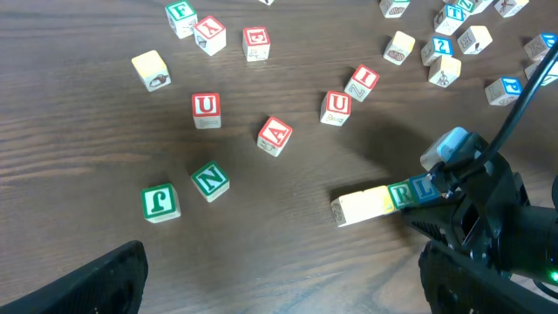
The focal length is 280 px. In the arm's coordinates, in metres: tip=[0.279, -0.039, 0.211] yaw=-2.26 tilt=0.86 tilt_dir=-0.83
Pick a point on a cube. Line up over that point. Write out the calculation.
Cube: at (150, 65)
Going straight down, the gripper lands at: (245, 269)
Gap right in the image ≈ -0.122 m
Gap up in the image ≈ 0.216 m
Image right, in the arm's axes = (cos(yaw), sin(yaw)) = (cos(-2.26), sin(-2.26)) = (-0.636, -0.772)
Image up, in the arm's axes = (-sin(yaw), cos(yaw)) = (0.772, -0.636)
Move = gap right · image right + gap up · image up = -0.122 · (-0.636, -0.772) + 0.216 · (0.772, -0.636) = (0.244, -0.043) m
Goal = tip + move = (0.279, -0.039) + (0.244, -0.043) = (0.523, -0.082) m
Distance to move = √(0.244² + (-0.043)²) = 0.248 m
Already lined up (within 0.02 m)? 0.248 ≥ 0.02, so no
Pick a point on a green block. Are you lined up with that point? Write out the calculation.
Green block: at (210, 178)
Going straight down, the gripper lands at: (245, 269)
Gap right in the image ≈ -0.041 m
Gap up in the image ≈ 0.086 m
Image right, in the arm's axes = (cos(yaw), sin(yaw)) = (cos(-2.26), sin(-2.26)) = (-0.636, -0.772)
Image up, in the arm's axes = (-sin(yaw), cos(yaw)) = (0.772, -0.636)
Move = gap right · image right + gap up · image up = -0.041 · (-0.636, -0.772) + 0.086 · (0.772, -0.636) = (0.092, -0.023) m
Goal = tip + move = (0.279, -0.039) + (0.092, -0.023) = (0.371, -0.062) m
Distance to move = √(0.092² + (-0.023)²) = 0.095 m
Lined up (within 0.02 m)? 0.095 ≥ 0.02, so no
